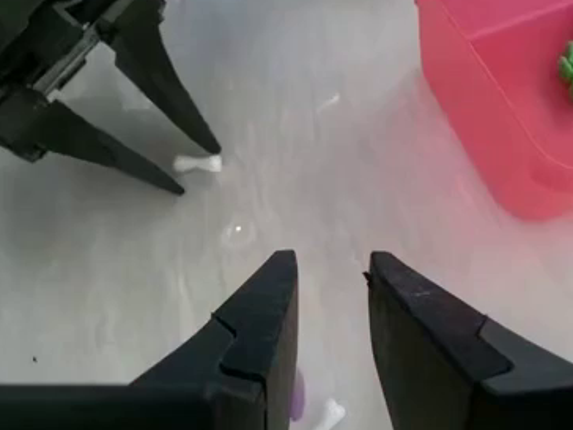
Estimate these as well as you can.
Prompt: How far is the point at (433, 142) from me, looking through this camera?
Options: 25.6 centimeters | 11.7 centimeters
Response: 25.6 centimeters

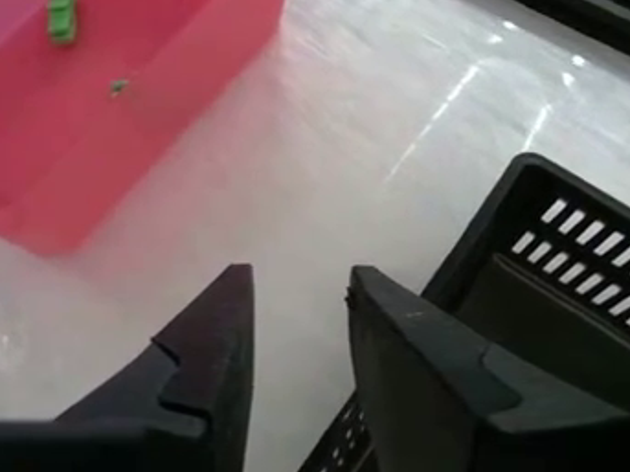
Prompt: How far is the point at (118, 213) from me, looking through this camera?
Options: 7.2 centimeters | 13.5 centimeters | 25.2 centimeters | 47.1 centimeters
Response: 25.2 centimeters

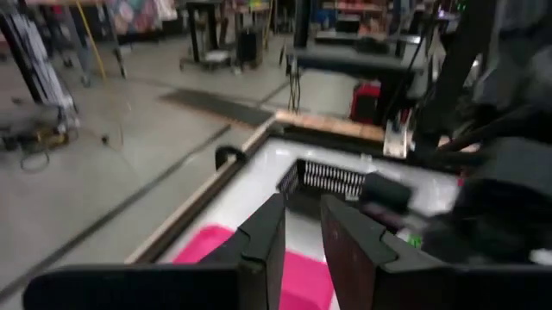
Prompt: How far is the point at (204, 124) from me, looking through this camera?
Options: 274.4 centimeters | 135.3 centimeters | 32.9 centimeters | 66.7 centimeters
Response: 274.4 centimeters

